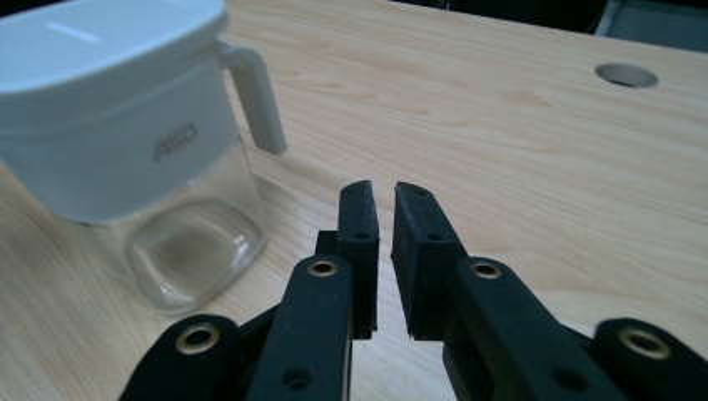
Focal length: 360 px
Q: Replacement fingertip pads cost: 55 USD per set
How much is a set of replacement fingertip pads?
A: A set costs 55 USD.
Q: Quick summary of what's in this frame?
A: A black two-jaw gripper points across a light wood-grain tabletop, with a clear container with a white top and handle on the left.
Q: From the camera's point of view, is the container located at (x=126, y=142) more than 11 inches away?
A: No.
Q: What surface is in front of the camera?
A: A light wood-grain tabletop
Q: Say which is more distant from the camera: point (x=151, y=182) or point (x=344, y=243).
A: Point (x=151, y=182).
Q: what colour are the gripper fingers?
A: Black
